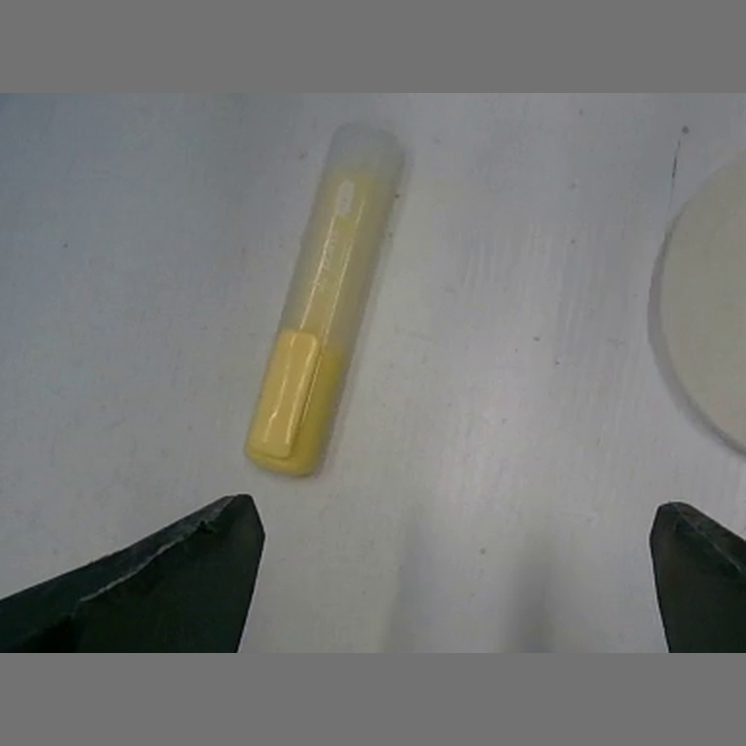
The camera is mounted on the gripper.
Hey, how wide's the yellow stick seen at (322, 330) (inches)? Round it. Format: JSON {"estimate_in": 1}
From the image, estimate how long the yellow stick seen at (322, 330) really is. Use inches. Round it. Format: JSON {"estimate_in": 5}
